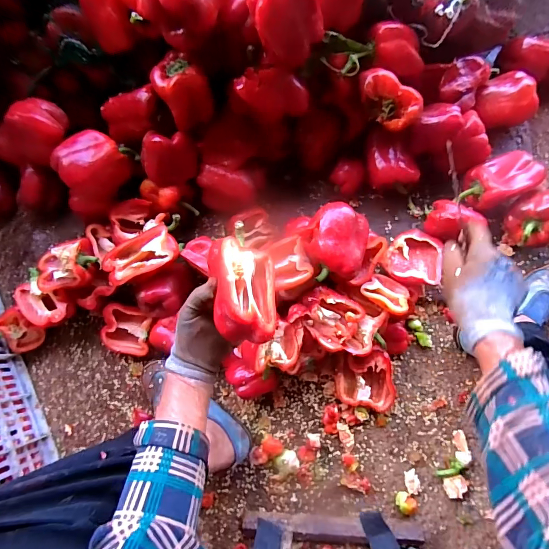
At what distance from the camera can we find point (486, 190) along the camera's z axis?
63.4 cm

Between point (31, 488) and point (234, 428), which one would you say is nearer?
point (31, 488)

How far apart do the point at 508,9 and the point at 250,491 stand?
91.2 cm

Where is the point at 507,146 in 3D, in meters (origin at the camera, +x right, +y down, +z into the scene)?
(0.453, -0.249, 0.721)

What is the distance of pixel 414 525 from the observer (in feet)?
2.030

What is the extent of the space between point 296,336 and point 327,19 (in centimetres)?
48.2

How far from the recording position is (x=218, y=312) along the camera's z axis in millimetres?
411

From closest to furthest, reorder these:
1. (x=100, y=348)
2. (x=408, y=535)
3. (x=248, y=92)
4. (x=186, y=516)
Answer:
1. (x=186, y=516)
2. (x=248, y=92)
3. (x=408, y=535)
4. (x=100, y=348)

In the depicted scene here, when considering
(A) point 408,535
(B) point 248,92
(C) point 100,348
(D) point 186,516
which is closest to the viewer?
(D) point 186,516

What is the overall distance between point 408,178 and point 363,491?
0.545m

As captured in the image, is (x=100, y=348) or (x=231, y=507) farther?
(x=100, y=348)

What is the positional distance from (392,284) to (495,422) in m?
0.288

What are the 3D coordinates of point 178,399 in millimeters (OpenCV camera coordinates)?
(-108, 142, 419)

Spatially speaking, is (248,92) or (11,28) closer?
(248,92)

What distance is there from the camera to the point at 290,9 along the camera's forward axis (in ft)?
1.604

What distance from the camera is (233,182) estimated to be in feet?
2.098

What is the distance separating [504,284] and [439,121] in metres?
0.320

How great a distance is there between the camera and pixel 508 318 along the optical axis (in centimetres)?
41.9

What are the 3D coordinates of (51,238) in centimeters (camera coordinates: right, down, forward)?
(-44.5, -7.2, 73.8)

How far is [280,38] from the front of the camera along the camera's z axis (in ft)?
1.668

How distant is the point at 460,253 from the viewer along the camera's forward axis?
466 millimetres

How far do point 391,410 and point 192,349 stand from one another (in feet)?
1.335

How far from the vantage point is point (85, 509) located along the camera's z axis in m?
0.382
